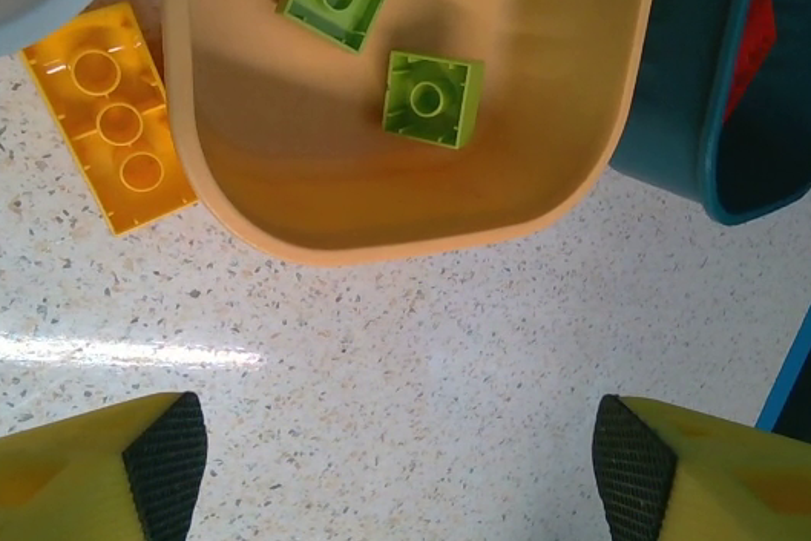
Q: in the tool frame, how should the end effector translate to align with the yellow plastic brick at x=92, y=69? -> 8.7 cm to the left / 3.1 cm up.
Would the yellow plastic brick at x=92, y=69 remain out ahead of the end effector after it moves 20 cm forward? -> Nope.
